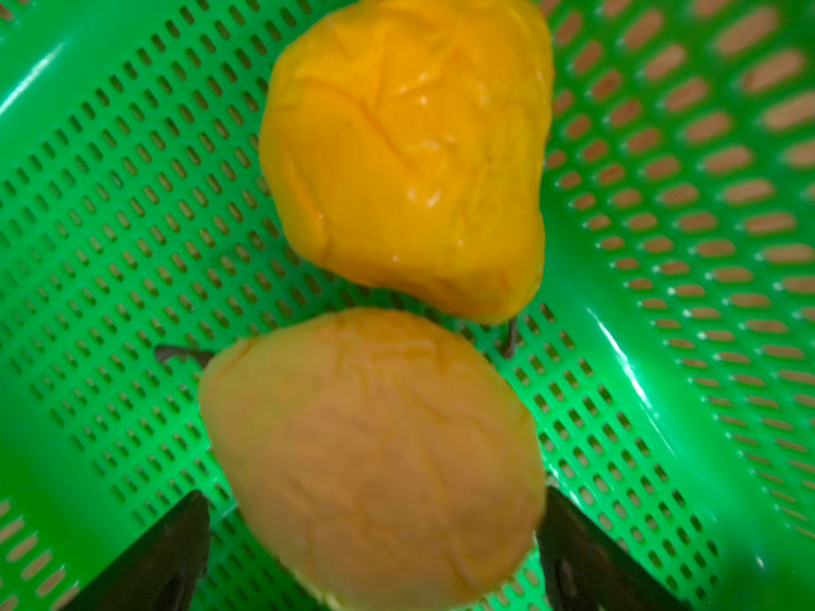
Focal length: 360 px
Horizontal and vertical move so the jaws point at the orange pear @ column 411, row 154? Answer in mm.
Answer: Approximately 7 millimetres right and 81 millimetres up.
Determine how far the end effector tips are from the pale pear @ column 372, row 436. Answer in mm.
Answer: About 33 millimetres.
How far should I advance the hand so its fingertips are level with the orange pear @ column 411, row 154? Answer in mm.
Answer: Approx. 17 millimetres.
